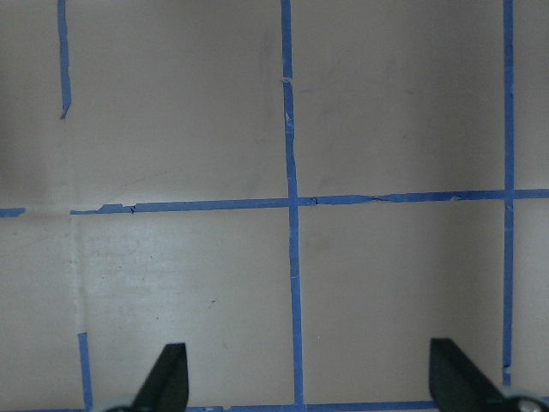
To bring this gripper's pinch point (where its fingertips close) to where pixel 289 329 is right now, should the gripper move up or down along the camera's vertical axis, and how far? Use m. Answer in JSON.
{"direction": "down", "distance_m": 0.082}

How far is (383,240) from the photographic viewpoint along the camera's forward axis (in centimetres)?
44.4

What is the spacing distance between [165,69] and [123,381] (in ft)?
1.17

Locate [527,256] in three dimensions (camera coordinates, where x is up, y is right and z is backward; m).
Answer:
(-0.056, 0.279, -0.442)

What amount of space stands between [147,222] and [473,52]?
1.310 feet

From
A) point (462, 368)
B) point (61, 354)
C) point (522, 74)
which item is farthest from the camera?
point (61, 354)

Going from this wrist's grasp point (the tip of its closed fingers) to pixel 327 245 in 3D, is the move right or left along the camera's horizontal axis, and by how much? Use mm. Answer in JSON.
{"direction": "right", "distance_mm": 45}

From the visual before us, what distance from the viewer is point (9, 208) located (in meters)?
0.45

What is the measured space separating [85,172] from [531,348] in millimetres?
540

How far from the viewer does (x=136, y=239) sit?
1.471ft

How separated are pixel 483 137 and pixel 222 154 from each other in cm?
28.5

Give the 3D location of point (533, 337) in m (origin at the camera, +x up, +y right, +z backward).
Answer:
(-0.149, 0.292, -0.449)

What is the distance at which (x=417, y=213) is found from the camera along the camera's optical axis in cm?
44.1

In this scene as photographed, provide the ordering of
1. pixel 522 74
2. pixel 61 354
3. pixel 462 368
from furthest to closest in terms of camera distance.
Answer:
1. pixel 61 354
2. pixel 522 74
3. pixel 462 368

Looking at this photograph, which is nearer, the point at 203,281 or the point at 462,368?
the point at 462,368

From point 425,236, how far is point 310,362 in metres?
0.19

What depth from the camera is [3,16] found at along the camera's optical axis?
431mm

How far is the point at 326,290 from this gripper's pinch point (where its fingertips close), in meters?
0.29

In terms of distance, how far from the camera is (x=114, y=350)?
45.9 cm

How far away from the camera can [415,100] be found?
0.43m

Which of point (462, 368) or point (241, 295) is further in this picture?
point (241, 295)

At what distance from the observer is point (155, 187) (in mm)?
443

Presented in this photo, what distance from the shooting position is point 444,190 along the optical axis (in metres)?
0.44

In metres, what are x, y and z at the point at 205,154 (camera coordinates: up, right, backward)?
(0.057, -0.078, -0.440)

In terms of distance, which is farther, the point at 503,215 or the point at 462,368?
the point at 503,215

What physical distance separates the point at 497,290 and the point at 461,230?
0.08 m

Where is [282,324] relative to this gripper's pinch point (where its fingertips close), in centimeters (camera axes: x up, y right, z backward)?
(-7.7, -0.5, -29.3)
